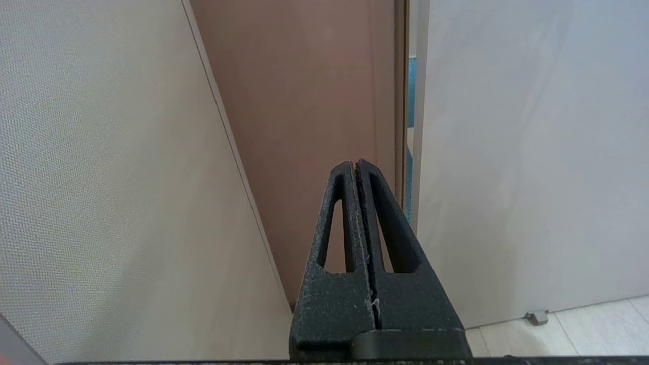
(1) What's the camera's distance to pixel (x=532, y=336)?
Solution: 775 mm
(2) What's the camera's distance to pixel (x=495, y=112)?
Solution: 474 mm
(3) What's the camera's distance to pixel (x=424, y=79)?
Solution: 443 mm
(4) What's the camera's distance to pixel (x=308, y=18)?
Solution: 509 mm
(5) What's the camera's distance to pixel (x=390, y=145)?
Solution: 612 mm
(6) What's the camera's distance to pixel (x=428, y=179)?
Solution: 537 mm
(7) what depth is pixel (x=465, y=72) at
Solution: 437 mm
